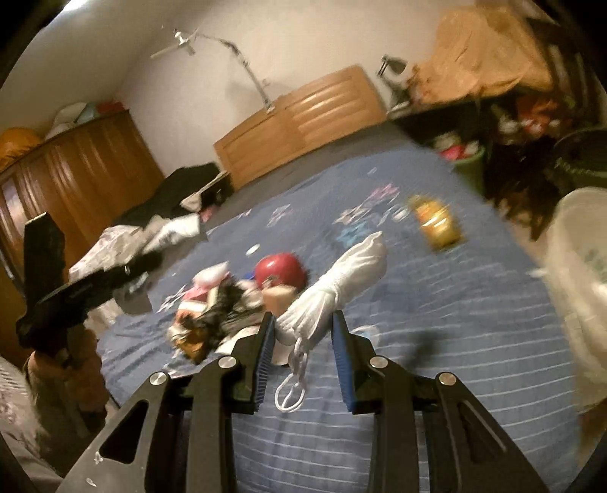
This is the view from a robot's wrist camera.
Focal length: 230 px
Is the surface at (446,189) less than 31 in away from where the picture was taken? Return a boolean.
true
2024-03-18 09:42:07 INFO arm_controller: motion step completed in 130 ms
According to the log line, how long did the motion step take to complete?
The motion step took 130 ms to complete.
The blue striped bedspread @ (455,322) — depth? [inches] Tell me briefly.
It's roughly 7.2 in from the lens.
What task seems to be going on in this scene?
Picking up items from a bed
How much distance lies between the blue striped bedspread @ (455,322) and the surface at (381,99), point to point? [inches] Tell me briefly.
~84.7 in
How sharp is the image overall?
It is somewhat soft and blurry, especially in the background.
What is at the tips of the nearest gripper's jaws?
A white bundle with a loose cord
